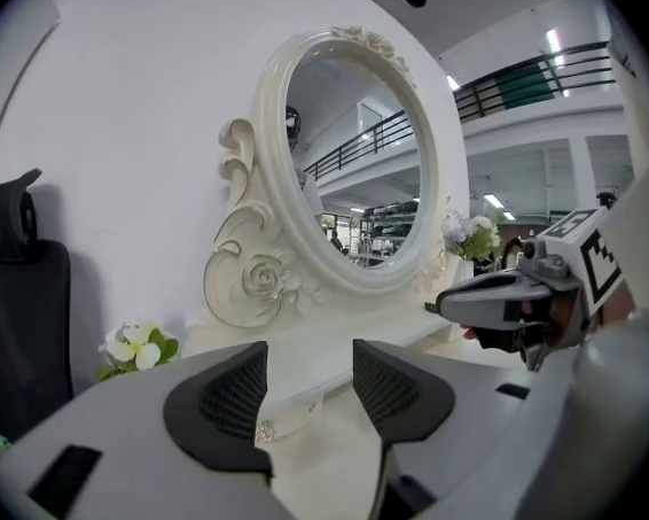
How far away does the surface at x=454, y=307 sit from the point where this was shot? Reply in plain English.

It's roughly 14.1 cm from the lens.

Let me know the depth of the surface at x=237, y=232. Reply in plain English.

It's roughly 22.0 cm from the lens.

how far away is the surface at x=158, y=271 from the camera in this shot
Reply in plain English.

Maybe 18.9 cm.

So how far away from us is the surface at x=236, y=369 in this picture? Reply in plain English.

The surface at x=236, y=369 sits about 6.4 cm away.

Next, the distance between the surface at x=454, y=307 and the surface at x=408, y=281. Reply in plain English.

My estimate is 28.9 cm.

Which is nearest the camera out of the surface at x=389, y=263 and the surface at x=278, y=94? Reply in plain English.

Closer: the surface at x=278, y=94

the camera and the surface at x=408, y=281 more than 20 cm apart? (Y/N)

Y

What distance is there between the surface at x=389, y=263 and the surface at x=278, y=94? Reply in plain English.

The distance is about 41.2 cm.

